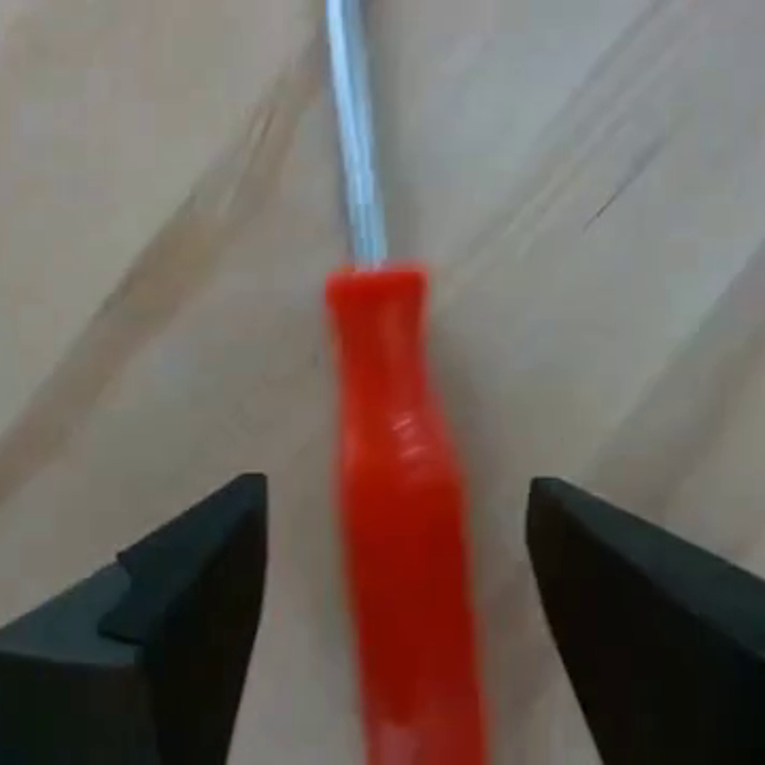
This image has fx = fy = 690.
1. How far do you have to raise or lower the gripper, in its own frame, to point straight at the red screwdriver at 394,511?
Down: 1mm.
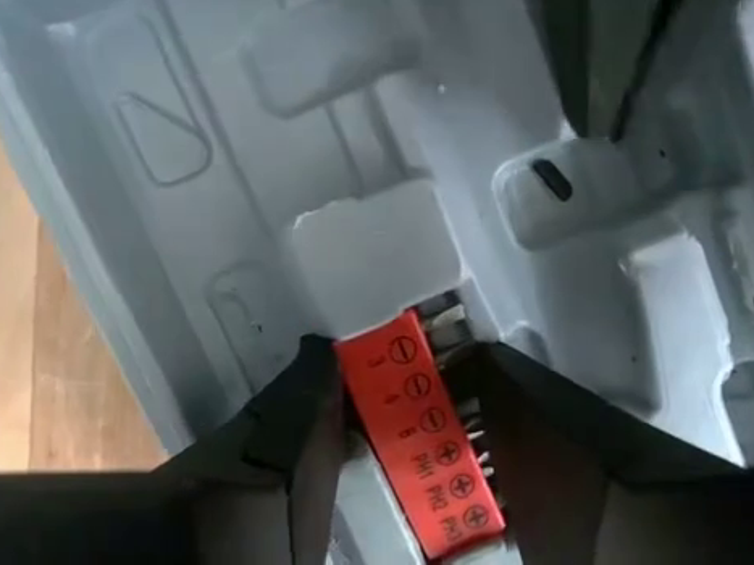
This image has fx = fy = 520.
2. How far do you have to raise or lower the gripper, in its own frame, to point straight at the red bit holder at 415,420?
Down: 6mm.
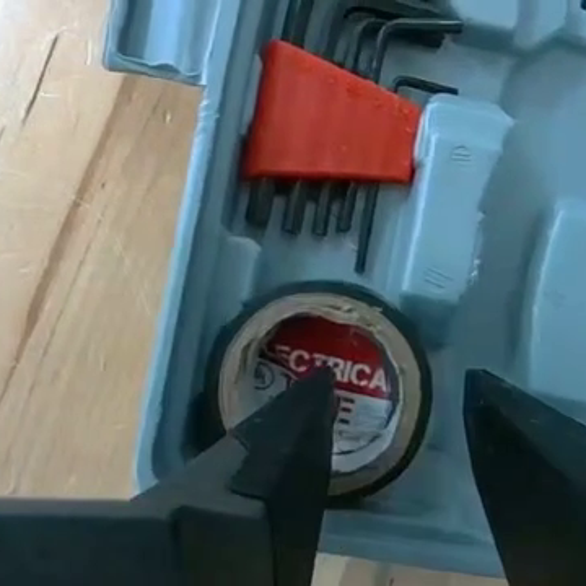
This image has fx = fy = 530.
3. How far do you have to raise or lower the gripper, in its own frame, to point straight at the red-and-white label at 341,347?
Up: 11mm.
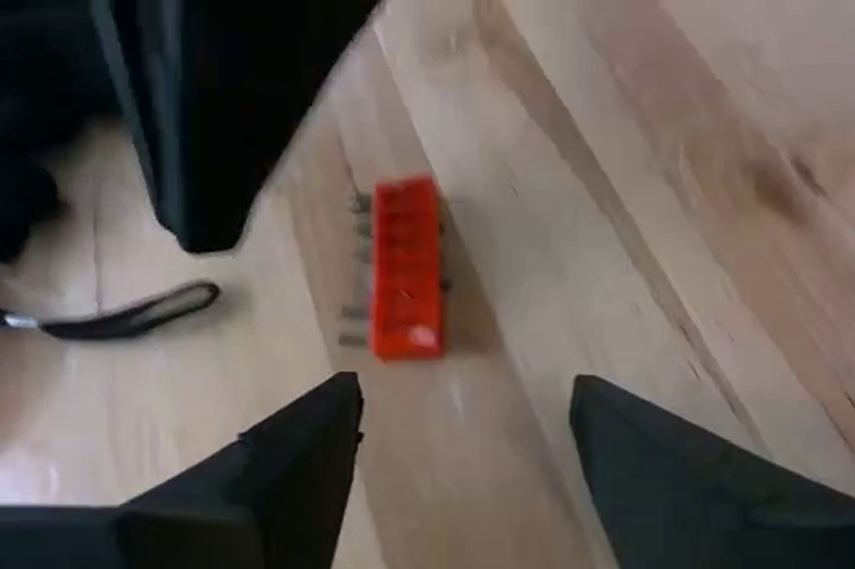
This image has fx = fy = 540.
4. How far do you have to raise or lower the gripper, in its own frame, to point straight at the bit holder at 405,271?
Up: 17mm.
